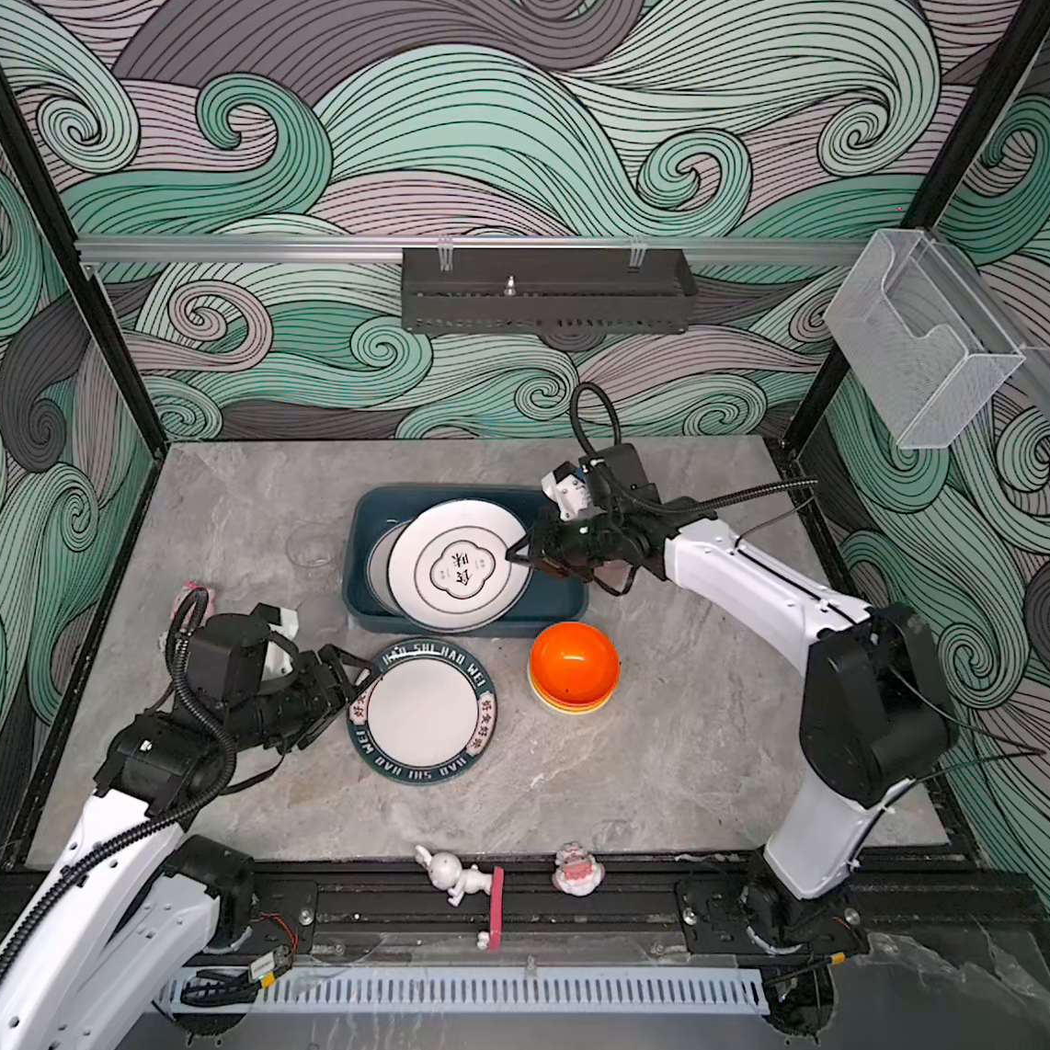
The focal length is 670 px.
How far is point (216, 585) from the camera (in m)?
1.049
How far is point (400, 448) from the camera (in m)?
1.251
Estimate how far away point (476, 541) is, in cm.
91.5
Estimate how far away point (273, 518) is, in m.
1.138
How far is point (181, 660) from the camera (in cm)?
56.5
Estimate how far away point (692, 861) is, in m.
0.818
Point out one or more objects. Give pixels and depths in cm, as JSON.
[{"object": "pink white small figurine", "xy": [577, 872], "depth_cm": 74.7}, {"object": "pink flat stick", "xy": [497, 874], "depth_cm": 74.3}, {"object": "white rabbit figurine", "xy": [446, 871], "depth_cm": 75.2}]
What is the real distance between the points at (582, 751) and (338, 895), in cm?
34.6
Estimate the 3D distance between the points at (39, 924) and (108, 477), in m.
0.815
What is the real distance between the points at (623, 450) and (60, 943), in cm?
62.8
